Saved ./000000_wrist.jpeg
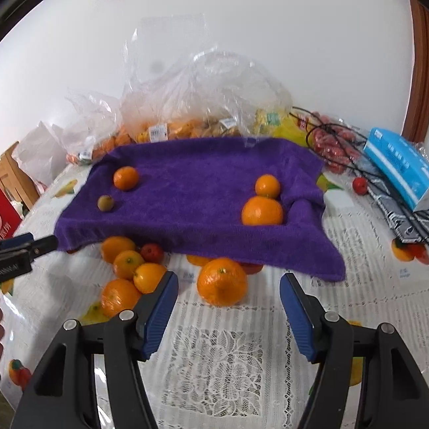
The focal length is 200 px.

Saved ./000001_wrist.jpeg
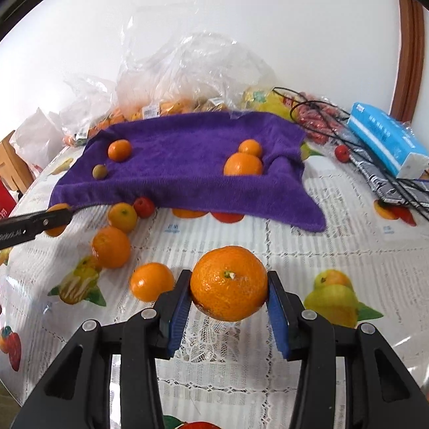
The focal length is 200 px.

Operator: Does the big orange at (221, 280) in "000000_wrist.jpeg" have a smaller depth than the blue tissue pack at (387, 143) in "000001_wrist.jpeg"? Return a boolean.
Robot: True
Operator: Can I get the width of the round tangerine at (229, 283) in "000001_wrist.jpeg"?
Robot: 40 mm
